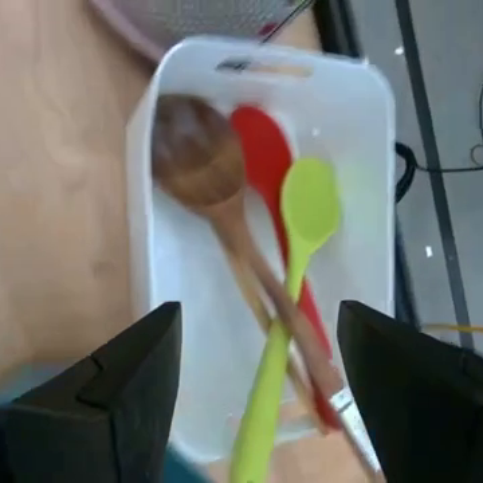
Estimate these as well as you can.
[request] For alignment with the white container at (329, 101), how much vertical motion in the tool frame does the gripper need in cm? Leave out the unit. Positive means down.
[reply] -4.5
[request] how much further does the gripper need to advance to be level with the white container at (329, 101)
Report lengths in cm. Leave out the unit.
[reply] 17.9
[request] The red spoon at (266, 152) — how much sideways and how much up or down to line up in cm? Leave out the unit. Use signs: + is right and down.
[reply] [+1.8, -1.4]
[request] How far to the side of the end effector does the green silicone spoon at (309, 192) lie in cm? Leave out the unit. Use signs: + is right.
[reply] +4.3
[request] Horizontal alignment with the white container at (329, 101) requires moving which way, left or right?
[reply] right
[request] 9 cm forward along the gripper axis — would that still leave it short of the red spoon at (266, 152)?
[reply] Yes
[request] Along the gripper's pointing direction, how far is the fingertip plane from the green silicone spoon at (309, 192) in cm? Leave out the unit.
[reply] 16.2
